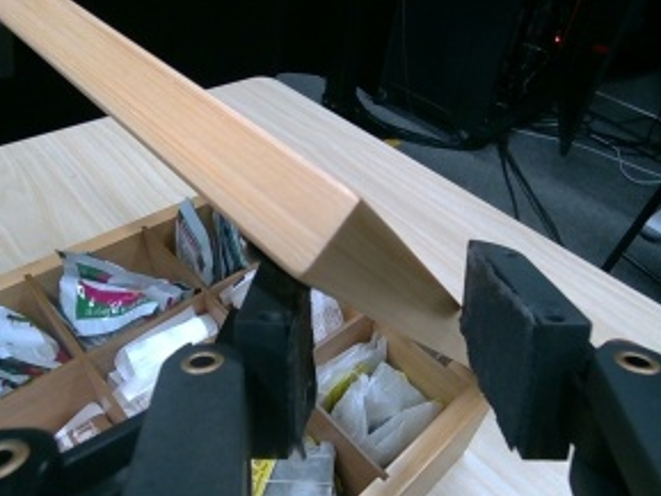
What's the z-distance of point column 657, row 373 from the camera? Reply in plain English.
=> That's 6.4cm.
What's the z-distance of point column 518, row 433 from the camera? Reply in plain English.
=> That's 7.7cm.
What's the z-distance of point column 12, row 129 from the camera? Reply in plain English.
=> That's 81.5cm.
